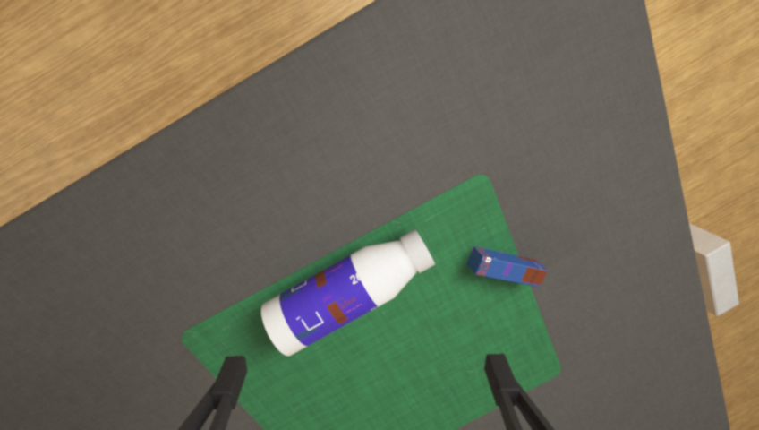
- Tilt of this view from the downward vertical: 25 deg
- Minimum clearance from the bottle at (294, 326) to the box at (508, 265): 4.0 centimetres
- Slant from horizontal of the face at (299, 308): 45 deg
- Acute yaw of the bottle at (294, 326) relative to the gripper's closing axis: 28 deg
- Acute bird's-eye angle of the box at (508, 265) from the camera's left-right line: 18 deg
